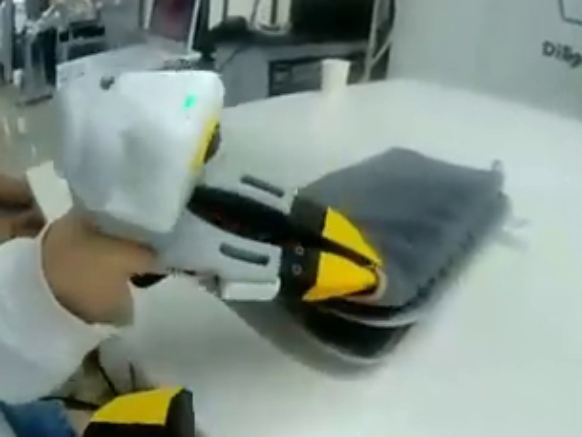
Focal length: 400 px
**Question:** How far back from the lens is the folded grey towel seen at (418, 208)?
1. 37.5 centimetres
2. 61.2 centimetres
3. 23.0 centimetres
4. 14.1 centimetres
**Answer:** 1.

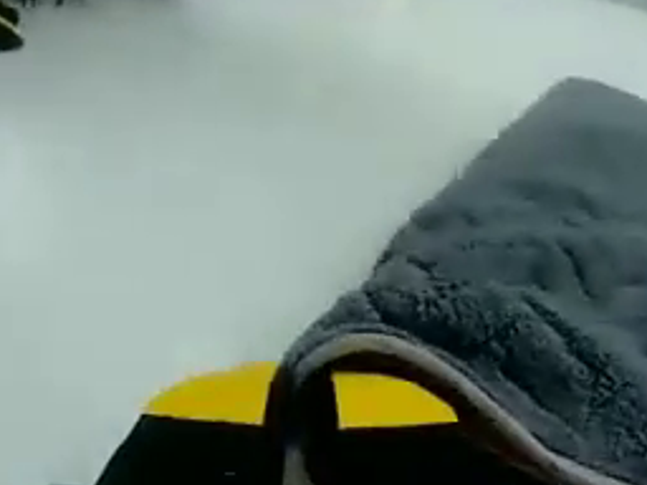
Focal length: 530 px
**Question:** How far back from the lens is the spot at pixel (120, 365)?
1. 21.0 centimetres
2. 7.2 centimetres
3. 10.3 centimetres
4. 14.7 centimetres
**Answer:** 4.

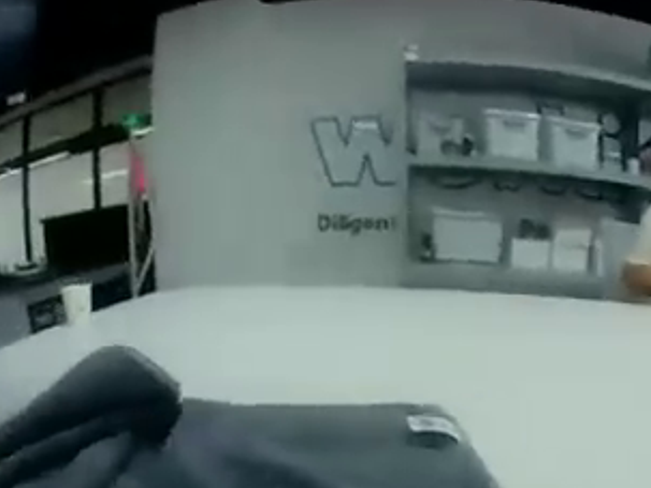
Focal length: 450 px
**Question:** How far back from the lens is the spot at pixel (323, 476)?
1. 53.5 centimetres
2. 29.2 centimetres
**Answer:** 2.

